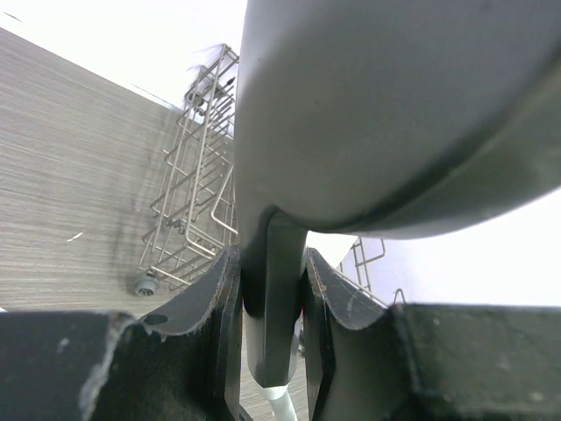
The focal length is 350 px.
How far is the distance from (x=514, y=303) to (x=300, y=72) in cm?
81.6

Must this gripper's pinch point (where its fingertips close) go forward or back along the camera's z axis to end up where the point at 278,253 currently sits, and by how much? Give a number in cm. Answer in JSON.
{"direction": "back", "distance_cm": 4.4}

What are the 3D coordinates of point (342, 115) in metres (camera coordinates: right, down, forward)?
(0.013, -0.021, 0.073)

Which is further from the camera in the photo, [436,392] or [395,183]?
[395,183]

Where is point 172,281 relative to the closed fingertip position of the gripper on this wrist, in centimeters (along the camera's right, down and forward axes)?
(-16.6, 8.8, 38.3)

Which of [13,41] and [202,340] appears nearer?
[202,340]

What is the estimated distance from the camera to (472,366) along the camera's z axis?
0.102 feet

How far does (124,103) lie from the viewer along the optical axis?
629mm

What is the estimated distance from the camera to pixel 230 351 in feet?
0.306

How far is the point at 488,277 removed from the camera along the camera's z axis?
744 millimetres

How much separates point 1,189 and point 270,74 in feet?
1.535

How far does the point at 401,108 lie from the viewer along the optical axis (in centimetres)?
6.5

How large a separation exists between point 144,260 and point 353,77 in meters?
0.508

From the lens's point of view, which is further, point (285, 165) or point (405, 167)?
point (285, 165)

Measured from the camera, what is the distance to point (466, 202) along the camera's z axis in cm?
6.4

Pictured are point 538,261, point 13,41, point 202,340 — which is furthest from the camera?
point 538,261

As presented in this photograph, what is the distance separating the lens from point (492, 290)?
0.735 m

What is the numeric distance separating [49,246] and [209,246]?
0.857 feet

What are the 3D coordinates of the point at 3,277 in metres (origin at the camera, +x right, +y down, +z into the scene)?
(-0.305, 0.071, 0.373)

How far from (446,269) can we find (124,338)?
0.875m

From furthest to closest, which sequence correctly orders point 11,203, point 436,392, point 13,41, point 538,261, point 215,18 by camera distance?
point 538,261
point 215,18
point 13,41
point 11,203
point 436,392

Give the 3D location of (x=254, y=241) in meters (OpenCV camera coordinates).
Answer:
(-0.008, 0.009, 0.106)

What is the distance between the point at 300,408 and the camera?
0.619 meters

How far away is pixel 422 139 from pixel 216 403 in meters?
0.070

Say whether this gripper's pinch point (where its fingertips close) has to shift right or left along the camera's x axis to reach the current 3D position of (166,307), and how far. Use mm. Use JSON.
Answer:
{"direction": "left", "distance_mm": 25}

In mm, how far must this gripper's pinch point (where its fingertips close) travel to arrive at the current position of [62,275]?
384

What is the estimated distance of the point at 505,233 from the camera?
2.445 ft
